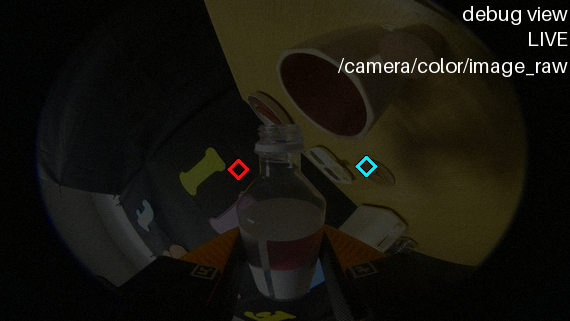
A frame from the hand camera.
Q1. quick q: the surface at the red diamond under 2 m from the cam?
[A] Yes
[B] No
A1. A

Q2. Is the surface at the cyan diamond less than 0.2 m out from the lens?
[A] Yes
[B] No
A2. B

